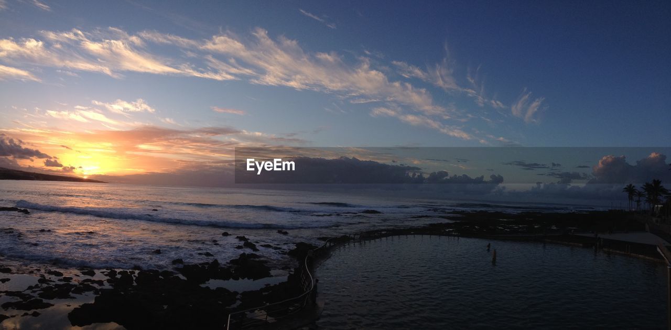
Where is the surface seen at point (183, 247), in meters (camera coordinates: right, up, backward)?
(-16.46, -8.93, -37.28)

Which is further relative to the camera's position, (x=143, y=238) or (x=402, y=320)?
(x=143, y=238)

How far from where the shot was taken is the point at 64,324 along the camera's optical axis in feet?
54.1

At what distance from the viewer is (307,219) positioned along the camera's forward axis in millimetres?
77688

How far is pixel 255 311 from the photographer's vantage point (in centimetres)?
1791

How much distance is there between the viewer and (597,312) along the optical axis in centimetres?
1922

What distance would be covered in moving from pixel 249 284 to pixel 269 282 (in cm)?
138

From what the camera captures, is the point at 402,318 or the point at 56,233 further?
the point at 56,233

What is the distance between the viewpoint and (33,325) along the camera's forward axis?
16.3 meters

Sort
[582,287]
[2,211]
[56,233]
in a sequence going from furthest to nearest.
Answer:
[2,211]
[56,233]
[582,287]

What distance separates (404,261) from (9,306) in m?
27.2

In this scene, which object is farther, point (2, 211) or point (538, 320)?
point (2, 211)

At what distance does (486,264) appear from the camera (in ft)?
102

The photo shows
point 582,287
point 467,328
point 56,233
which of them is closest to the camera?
point 467,328

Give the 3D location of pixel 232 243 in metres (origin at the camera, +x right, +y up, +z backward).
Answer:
(-12.34, -9.39, -41.31)

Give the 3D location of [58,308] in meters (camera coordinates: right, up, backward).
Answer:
(-14.68, -7.64, -18.31)

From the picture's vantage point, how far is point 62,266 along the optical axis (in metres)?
27.8

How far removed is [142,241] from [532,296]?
131 ft

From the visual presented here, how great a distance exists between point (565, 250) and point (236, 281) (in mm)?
37118

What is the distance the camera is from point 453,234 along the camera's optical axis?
5075 cm

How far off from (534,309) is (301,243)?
24857mm

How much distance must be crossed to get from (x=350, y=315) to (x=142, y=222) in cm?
5443

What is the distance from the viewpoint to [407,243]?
42906mm
